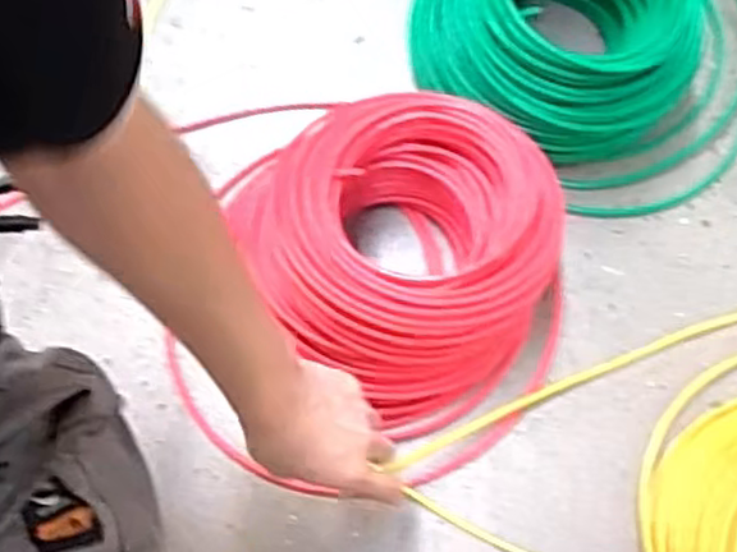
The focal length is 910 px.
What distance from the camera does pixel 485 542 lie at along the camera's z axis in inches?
29.15

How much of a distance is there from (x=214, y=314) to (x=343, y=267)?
9.11 inches

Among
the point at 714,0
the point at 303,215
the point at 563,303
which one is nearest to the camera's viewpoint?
the point at 303,215

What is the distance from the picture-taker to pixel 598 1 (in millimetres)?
860

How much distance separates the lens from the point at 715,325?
79.3 centimetres

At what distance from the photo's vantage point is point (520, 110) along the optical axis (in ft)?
2.60

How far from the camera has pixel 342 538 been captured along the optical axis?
746 mm

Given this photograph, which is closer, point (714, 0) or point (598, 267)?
point (598, 267)

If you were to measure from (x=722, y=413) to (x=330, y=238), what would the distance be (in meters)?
0.36

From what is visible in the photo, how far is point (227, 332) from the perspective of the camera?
0.49 meters

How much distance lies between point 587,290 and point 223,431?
0.35m

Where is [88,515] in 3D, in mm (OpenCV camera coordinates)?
(-128, 110, 415)

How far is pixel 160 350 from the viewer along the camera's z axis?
0.81m

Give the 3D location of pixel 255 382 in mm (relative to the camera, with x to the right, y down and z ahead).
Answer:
(-66, 62, 528)

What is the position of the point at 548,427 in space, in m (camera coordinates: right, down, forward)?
(0.154, 0.130, 0.771)

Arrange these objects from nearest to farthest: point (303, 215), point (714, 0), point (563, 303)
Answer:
point (303, 215) → point (563, 303) → point (714, 0)

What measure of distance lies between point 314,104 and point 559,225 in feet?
0.96

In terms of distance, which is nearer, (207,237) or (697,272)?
(207,237)

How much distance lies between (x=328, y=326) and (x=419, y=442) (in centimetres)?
13.9

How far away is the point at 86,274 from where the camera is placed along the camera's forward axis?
839 millimetres

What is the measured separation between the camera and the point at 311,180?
730 mm

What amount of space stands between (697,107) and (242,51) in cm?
45.4

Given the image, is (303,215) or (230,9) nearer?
(303,215)
